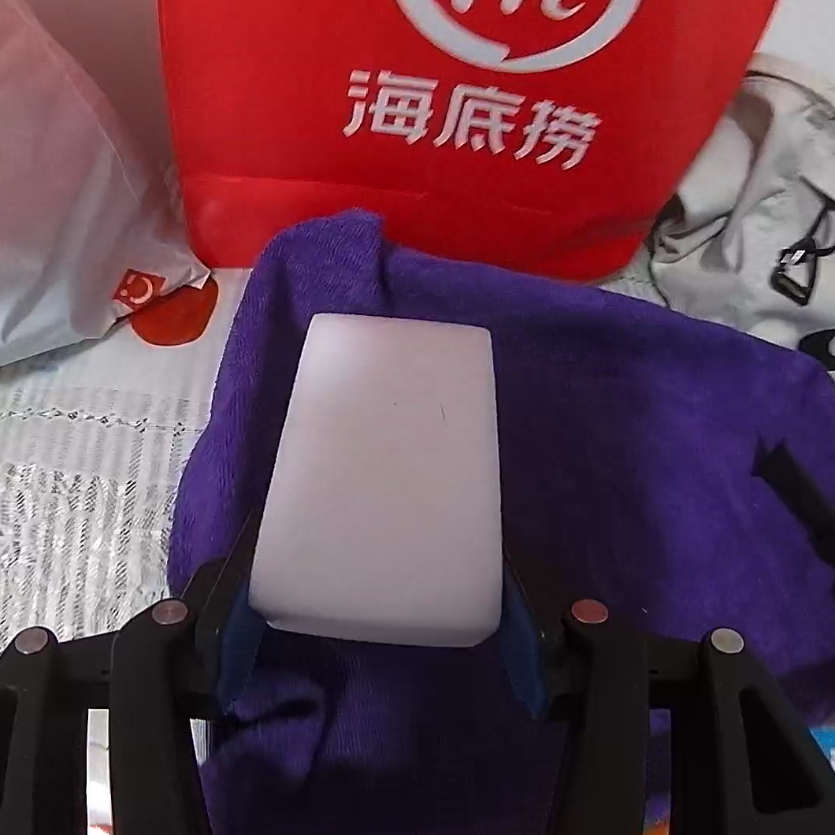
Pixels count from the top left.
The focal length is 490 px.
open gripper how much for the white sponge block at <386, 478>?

2 inches

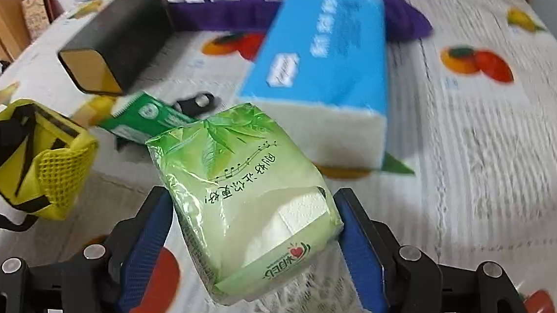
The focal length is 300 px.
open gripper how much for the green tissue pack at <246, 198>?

2 inches

